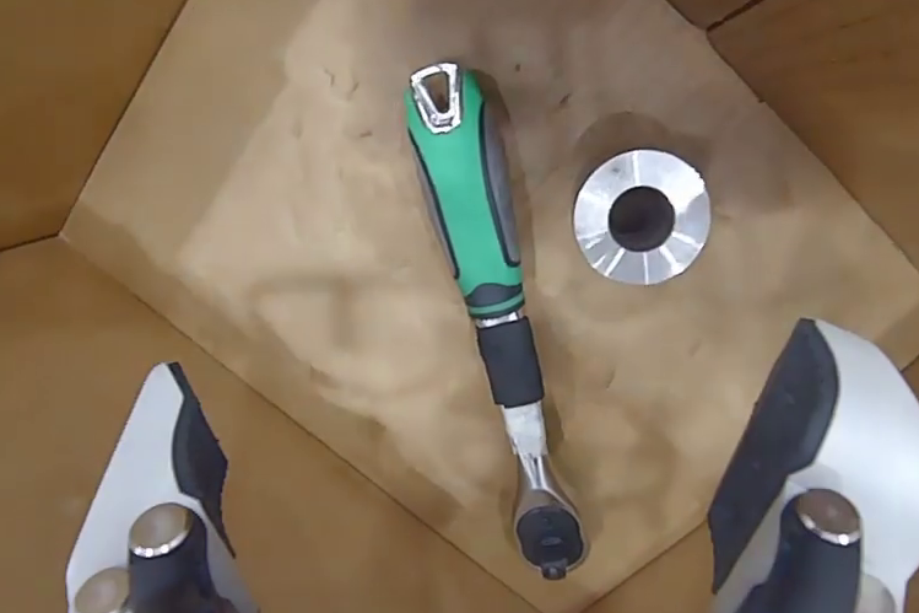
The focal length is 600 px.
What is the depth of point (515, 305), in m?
0.216
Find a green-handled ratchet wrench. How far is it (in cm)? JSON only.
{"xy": [463, 173], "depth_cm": 19.5}
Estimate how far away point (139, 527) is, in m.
0.083
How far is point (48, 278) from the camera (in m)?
0.224
